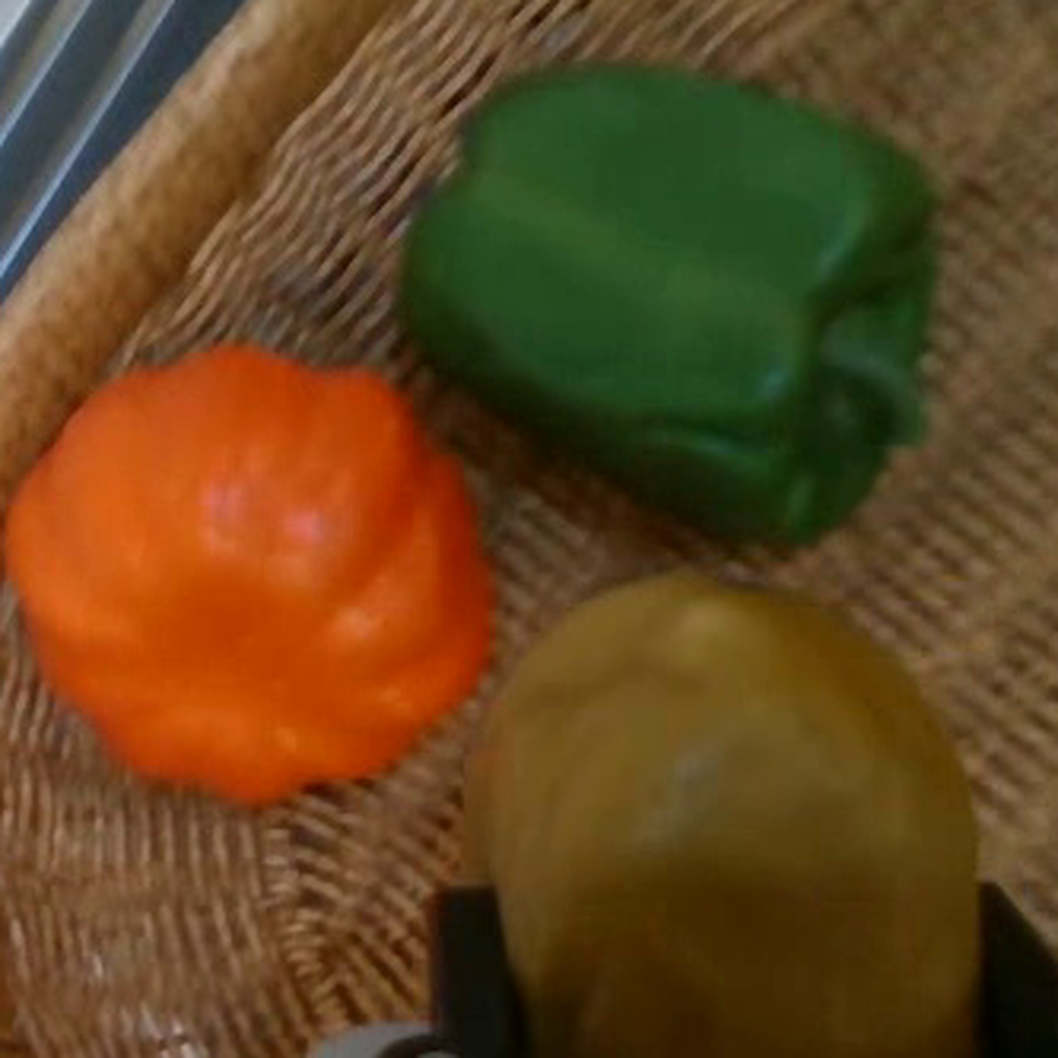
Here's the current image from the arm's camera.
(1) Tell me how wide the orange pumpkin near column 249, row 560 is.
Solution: I'd estimate 7.9 centimetres.
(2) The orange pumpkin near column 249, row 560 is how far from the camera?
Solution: Roughly 31.2 centimetres.
